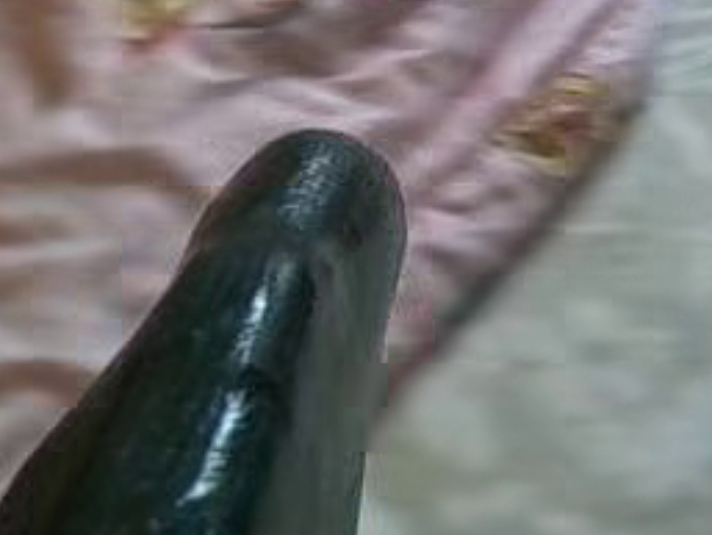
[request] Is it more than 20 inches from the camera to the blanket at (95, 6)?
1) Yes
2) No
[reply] 1
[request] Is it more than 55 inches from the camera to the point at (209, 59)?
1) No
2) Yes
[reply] 1
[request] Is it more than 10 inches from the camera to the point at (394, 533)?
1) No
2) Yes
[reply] 2
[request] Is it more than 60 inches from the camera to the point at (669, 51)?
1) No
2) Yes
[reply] 1
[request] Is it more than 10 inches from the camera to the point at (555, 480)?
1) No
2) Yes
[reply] 2
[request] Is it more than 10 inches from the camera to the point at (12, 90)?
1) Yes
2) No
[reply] 1
